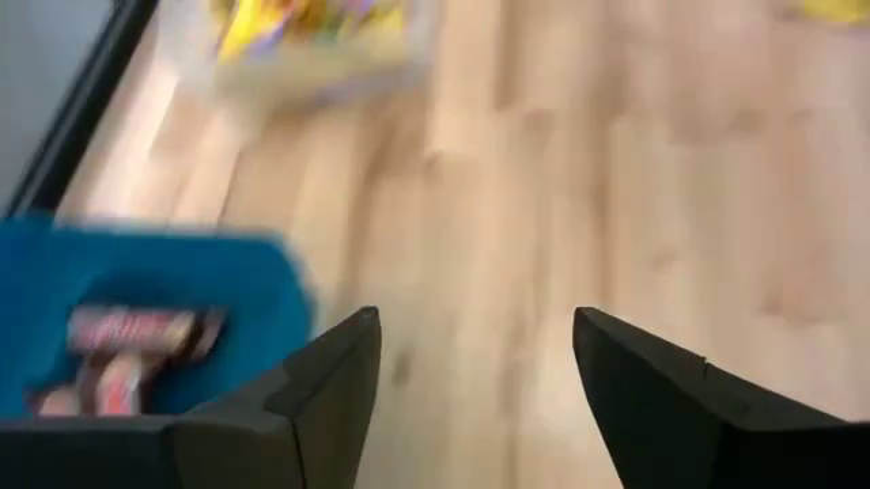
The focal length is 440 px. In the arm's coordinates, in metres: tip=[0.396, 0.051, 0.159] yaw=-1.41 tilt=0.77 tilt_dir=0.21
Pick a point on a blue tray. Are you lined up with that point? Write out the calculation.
Blue tray: pixel (151, 287)
Going straight down, the gripper lands at: (473, 395)
Gap right in the picture ≈ -0.214 m
Gap up in the picture ≈ 0.071 m
Picture right, in the arm's axes = (cos(yaw), sin(yaw)) = (cos(-1.41), sin(-1.41)) = (0.160, -0.987)
Picture up, in the arm's axes = (-sin(yaw), cos(yaw)) = (0.987, 0.160)
Move = gap right × picture right + gap up × picture up = -0.214 × (0.160, -0.987) + 0.071 × (0.987, 0.160) = (0.036, 0.223) m
Goal = tip + move = (0.396, 0.051) + (0.036, 0.223) = (0.432, 0.274) m
Distance to move = √(0.036² + 0.223²) = 0.226 m
Lined up (within 0.02 m)? 0.226 ≥ 0.02, so no
